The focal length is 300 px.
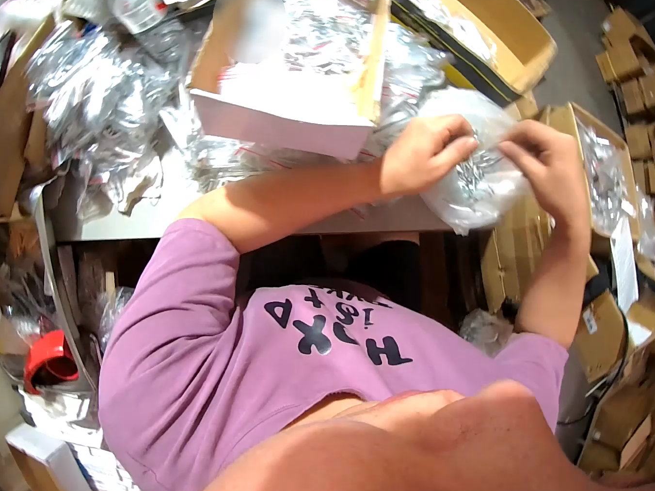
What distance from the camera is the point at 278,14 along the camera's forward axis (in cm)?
25.9

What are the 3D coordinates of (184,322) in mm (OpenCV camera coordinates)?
(-111, 61, 207)

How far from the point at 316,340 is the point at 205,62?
278 millimetres

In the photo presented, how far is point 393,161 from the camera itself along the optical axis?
284 millimetres

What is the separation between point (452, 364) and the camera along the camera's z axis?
260 millimetres

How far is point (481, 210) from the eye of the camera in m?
0.326

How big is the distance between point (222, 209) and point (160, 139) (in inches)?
7.44

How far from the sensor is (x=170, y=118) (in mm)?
339

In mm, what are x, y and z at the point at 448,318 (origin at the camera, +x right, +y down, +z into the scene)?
(341, 210, 780)

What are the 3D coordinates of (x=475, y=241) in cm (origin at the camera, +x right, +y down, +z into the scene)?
(34.5, -0.7, 63.5)

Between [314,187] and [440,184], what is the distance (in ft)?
0.496

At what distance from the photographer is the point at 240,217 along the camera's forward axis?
0.970 feet

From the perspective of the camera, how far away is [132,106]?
0.313 metres

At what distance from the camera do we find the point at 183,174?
1.239 ft

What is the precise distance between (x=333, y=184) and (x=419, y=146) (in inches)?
3.88

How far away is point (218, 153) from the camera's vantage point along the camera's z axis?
34.8cm
